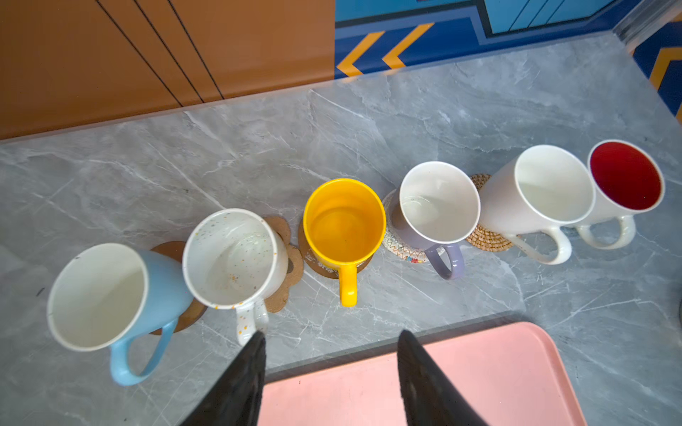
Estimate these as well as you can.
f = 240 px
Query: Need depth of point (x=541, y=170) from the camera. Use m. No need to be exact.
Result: 0.28
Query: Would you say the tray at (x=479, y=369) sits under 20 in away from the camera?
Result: yes
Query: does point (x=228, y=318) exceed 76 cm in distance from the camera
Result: no
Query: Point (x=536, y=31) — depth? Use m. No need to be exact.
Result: 0.45
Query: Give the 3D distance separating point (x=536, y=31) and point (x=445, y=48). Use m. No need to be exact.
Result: 0.18
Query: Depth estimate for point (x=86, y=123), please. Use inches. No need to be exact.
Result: 16
